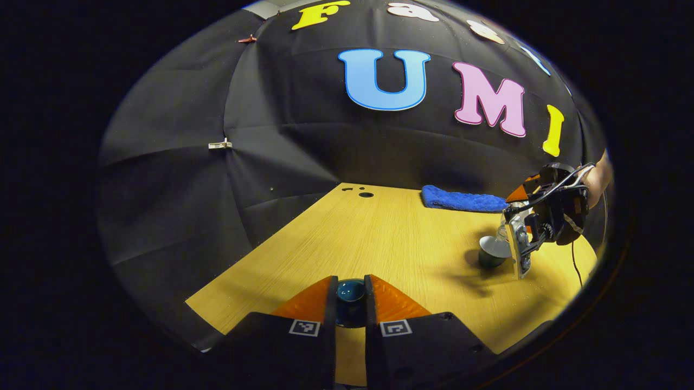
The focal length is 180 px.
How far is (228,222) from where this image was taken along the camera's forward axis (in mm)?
570

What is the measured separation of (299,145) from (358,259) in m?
0.618

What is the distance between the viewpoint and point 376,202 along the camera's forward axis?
633mm

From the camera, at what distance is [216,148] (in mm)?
466

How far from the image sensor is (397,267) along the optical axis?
0.284m

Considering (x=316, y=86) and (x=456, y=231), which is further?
(x=316, y=86)

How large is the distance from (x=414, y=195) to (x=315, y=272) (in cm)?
57.8

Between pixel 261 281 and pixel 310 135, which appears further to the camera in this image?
pixel 310 135

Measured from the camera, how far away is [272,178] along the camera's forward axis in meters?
0.721

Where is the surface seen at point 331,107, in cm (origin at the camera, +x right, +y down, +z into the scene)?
(-7.8, -41.0, 60.4)

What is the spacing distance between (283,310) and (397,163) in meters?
0.703

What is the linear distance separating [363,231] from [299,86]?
2.211ft

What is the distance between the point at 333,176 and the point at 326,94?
16.91 inches

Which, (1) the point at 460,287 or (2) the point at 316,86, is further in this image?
(2) the point at 316,86

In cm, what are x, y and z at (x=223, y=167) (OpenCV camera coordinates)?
(-47.6, -13.5, 52.2)

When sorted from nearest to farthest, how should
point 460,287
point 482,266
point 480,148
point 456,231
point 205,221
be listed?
point 460,287 → point 482,266 → point 456,231 → point 205,221 → point 480,148

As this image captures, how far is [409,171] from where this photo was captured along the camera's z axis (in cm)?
70.2

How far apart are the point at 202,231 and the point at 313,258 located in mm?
506

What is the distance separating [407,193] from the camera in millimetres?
747

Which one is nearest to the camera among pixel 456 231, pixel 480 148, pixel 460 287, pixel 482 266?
pixel 460 287

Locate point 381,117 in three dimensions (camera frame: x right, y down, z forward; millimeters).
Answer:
(116, -349, 595)

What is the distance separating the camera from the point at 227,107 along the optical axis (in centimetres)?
45.2

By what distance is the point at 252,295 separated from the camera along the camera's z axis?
0.634 ft
